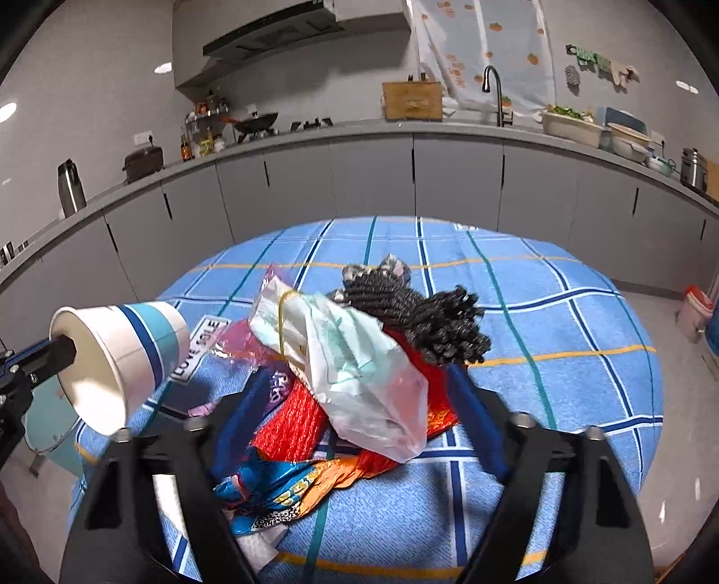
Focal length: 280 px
**Does the pale plastic bag at (x=363, y=380) measure less than 9 cm from side to side?**
yes

**The cloth at (x=573, y=353) is how far from the white label at (x=208, y=327)? Tell me briefly.**
Looks like 36.4 cm.

**Which is the closer of the two, the white label at (x=208, y=327) or the pale plastic bag at (x=363, y=380)? Answer in a sentence.**
It's the pale plastic bag.

